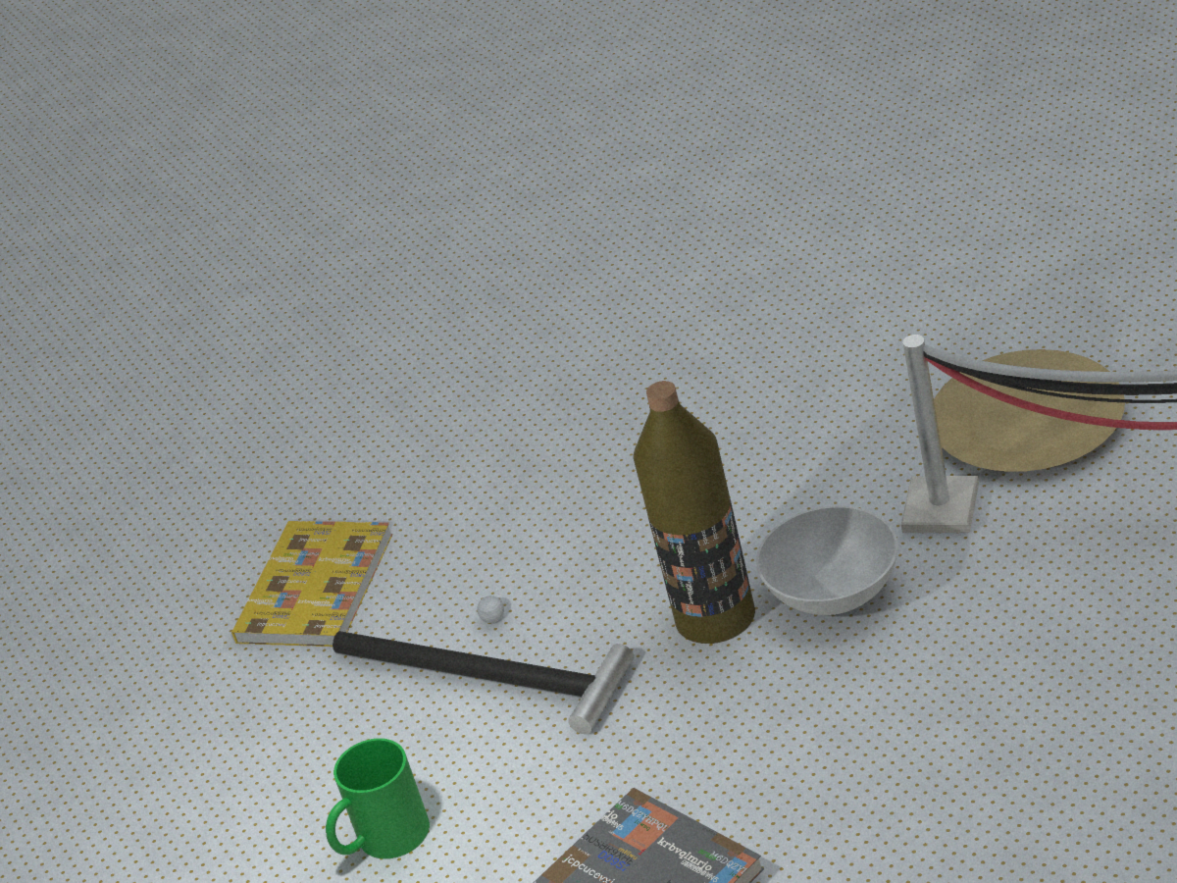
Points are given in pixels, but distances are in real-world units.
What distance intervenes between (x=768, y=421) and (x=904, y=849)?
2.303 feet

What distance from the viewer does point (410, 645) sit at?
285.7 centimetres

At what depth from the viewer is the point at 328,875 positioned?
2647 mm

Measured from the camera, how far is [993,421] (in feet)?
9.79

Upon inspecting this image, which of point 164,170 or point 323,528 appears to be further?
point 164,170

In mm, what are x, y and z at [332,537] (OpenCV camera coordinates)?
(-298, 111, 3045)

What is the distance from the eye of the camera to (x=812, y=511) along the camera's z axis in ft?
9.35

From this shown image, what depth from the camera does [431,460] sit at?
10.337 ft

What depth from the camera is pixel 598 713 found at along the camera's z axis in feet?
8.95

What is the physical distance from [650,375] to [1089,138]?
26.85 inches

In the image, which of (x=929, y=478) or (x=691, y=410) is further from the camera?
(x=691, y=410)

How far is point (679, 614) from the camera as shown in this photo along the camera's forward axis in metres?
2.79

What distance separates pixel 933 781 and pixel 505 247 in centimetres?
117.0

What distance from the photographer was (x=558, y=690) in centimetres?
277.1

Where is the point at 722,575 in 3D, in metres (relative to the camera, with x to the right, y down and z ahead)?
(0.140, 0.140, 2.745)

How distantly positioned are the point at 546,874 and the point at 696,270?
1.03 m

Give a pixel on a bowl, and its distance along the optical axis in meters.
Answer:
(828, 559), 2.852 meters

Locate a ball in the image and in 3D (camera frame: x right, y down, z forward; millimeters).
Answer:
[490,609], at (-107, 184, 2877)

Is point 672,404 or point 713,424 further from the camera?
point 713,424
